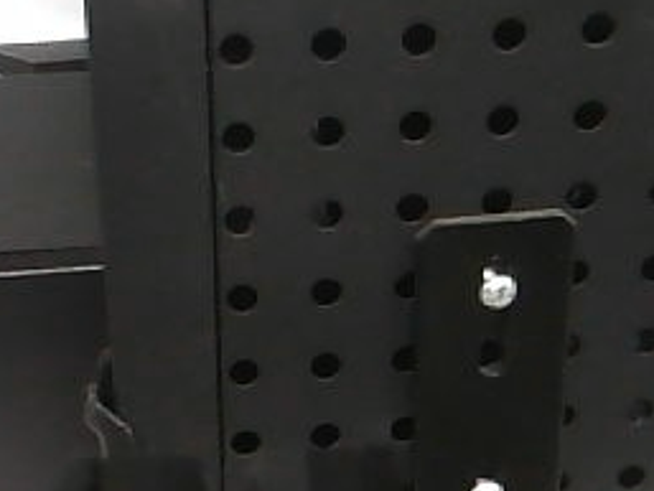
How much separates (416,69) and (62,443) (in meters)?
0.120

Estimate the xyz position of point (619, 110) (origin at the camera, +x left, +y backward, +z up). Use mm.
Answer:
(-52, -228, 24)

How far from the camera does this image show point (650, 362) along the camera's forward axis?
252 millimetres

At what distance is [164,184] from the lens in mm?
218

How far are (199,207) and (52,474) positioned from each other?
91 millimetres

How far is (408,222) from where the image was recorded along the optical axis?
0.230 meters

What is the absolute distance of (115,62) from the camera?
0.678ft

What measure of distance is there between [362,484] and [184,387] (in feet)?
0.447

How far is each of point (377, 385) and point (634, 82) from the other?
2.88 inches

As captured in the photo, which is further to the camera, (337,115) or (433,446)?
(433,446)

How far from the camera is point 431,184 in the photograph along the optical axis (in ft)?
0.747

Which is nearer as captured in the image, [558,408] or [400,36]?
[400,36]

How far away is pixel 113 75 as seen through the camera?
207mm

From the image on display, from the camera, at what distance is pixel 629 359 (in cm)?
25.1

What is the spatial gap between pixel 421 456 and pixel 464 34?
0.084m

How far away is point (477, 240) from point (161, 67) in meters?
0.066

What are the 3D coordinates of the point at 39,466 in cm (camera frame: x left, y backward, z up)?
(6.4, -27.8, -5.0)

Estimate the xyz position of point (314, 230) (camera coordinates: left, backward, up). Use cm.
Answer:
(0.2, -22.7, 0.3)

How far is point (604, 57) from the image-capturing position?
0.731 ft

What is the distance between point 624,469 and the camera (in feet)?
0.877
